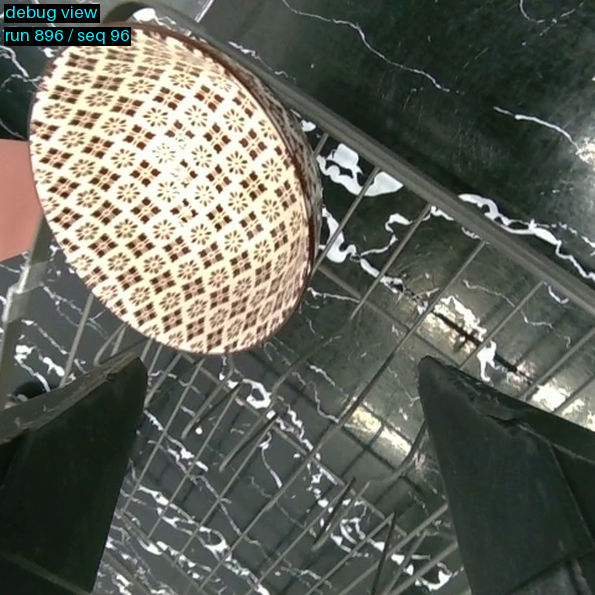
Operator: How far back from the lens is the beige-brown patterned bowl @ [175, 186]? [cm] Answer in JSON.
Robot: {"estimate_cm": 21.3}
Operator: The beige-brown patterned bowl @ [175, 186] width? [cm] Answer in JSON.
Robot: {"estimate_cm": 11.1}
